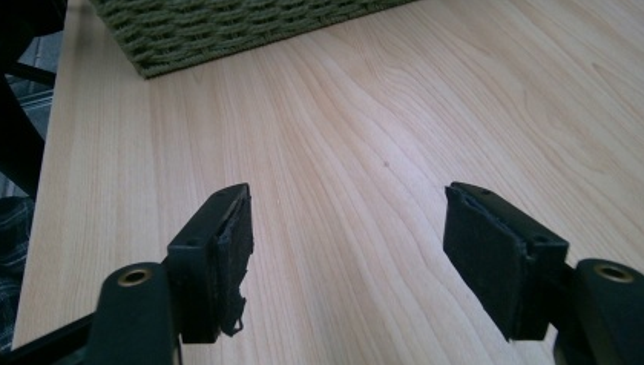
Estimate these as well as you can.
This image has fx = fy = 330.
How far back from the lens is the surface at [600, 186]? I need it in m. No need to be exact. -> 0.20 m
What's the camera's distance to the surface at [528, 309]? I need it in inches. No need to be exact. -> 3 in
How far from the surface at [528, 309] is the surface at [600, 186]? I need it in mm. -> 186 mm
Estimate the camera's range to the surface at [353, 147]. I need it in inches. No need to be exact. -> 9 in
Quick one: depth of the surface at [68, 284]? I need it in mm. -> 193 mm
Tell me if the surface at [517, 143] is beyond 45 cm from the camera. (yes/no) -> no
